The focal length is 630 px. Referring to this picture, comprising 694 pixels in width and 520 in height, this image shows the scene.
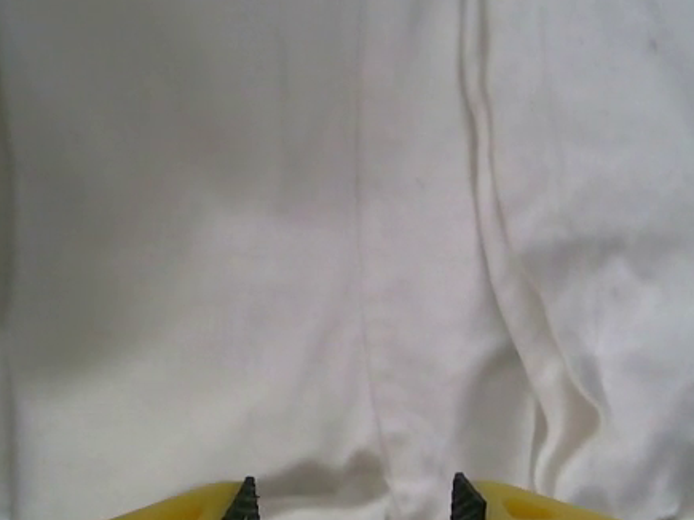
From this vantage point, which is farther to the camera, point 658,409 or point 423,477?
point 658,409

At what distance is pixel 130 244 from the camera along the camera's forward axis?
0.382ft

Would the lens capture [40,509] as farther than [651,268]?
No

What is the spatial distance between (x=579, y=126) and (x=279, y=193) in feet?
0.282

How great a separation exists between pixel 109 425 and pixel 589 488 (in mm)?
164

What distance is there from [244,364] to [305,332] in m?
0.015

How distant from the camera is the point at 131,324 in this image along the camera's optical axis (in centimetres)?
12.1

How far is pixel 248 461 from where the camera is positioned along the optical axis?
141mm

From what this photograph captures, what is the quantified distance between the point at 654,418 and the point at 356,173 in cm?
15.7

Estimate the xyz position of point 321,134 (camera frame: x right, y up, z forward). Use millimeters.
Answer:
(-5, 26, 130)

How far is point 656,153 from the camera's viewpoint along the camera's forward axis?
0.183 meters

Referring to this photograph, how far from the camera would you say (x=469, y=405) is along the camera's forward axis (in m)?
0.172

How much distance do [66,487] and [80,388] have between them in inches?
0.84

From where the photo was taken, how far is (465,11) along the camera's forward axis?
14.0 centimetres

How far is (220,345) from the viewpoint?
5.15 inches

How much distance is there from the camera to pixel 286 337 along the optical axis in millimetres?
138

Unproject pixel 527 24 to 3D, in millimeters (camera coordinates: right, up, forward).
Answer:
(42, 55, 149)

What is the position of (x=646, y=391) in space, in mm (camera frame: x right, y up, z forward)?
(103, -45, 214)

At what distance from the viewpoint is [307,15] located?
12.2cm

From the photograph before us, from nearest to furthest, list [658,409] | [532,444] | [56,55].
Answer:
[56,55] < [532,444] < [658,409]

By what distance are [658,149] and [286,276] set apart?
0.394ft

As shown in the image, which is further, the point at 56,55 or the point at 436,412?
the point at 436,412

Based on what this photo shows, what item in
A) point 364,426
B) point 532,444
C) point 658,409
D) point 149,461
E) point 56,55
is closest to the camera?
point 56,55
